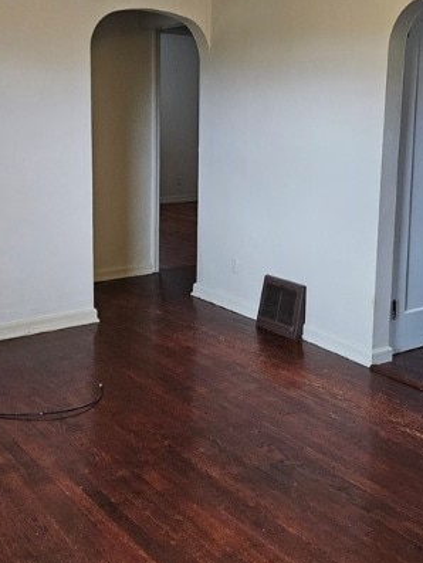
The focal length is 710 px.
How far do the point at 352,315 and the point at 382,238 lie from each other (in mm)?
537

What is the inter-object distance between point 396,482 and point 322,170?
207cm

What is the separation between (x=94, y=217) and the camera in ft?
19.9

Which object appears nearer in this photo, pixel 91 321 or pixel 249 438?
pixel 249 438

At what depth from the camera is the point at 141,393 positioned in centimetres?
389

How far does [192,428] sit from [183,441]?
0.43ft

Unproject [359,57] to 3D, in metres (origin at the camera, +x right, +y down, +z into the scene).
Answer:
(0.88, -1.32, 4.02)

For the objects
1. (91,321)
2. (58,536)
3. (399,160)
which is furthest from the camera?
(91,321)

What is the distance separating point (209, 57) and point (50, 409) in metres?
2.89

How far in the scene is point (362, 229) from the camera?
13.9 feet

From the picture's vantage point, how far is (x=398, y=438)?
11.2ft

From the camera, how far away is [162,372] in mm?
4179

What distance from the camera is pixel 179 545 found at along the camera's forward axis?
2.63 metres

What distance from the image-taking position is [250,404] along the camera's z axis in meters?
3.77

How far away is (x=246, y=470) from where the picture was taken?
3134mm

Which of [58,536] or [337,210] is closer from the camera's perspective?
[58,536]

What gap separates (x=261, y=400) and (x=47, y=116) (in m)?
2.30

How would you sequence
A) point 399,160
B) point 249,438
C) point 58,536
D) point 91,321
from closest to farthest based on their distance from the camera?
point 58,536 → point 249,438 → point 399,160 → point 91,321

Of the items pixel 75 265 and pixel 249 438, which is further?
pixel 75 265

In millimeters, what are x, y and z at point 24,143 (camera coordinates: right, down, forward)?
(-1199, -891, 4553)

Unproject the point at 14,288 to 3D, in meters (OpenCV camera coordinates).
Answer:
(-1.28, 0.03, 4.74)

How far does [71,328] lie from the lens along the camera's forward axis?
495 centimetres

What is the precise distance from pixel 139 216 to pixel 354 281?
2527 millimetres
